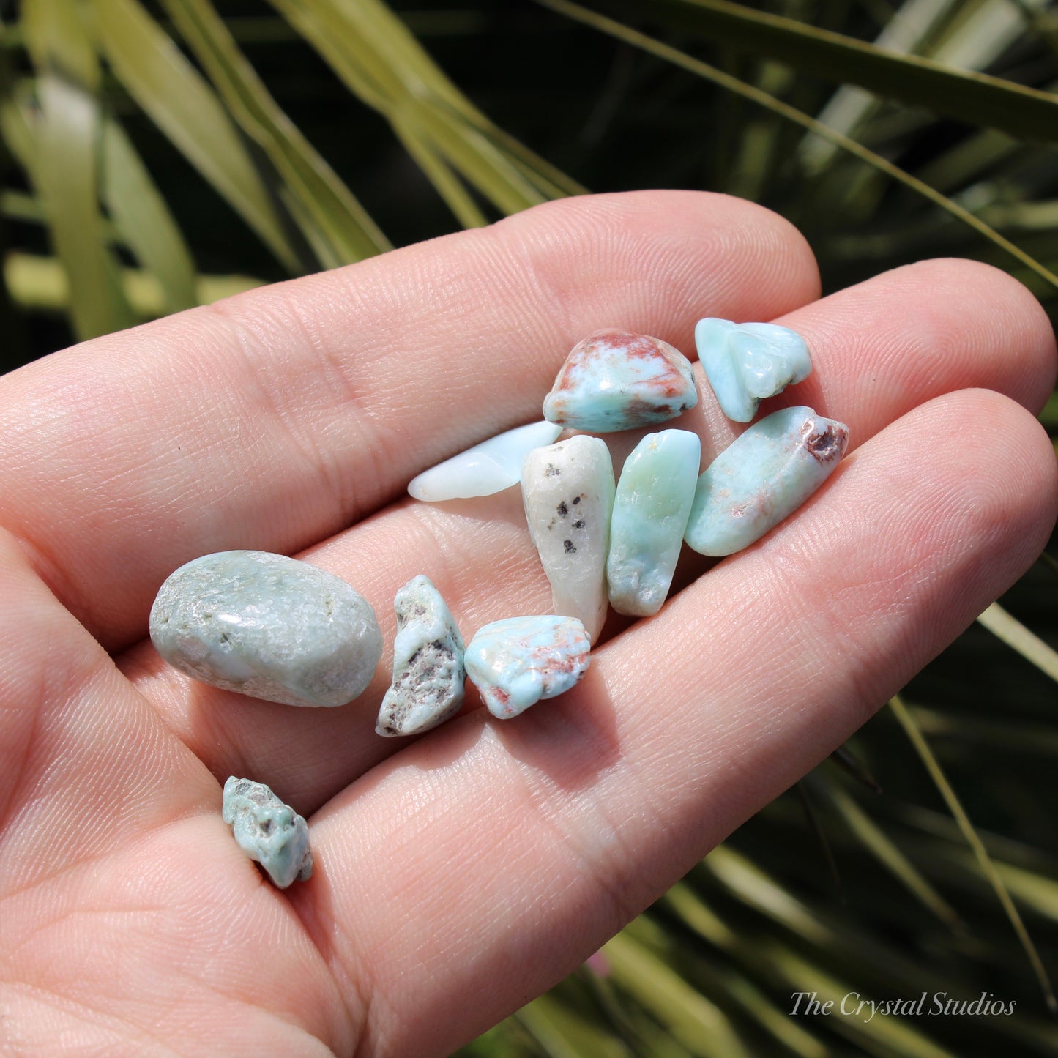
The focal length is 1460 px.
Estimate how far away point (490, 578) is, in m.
0.148
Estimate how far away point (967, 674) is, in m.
0.197
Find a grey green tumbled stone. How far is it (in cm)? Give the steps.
Location: (266, 627)
Opposite edges: (154, 602), (381, 655)
Apparent span = sqrt((381 - 154)^2 + (655 - 602)^2) = 233 px
Physical span ≈ 2.1 cm
Depth = focal length * physical span / apparent span = 1460 * 2.1 / 233 = 13.2 cm
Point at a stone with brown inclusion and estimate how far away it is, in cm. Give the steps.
Location: (620, 383)
Opposite edges: (544, 398), (692, 373)
Apparent span = sqrt((692 - 544)^2 + (398 - 373)^2) = 150 px
Physical span ≈ 1.5 cm
Depth = focal length * physical span / apparent span = 1460 * 1.5 / 150 = 14.6 cm
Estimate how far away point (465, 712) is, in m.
0.142
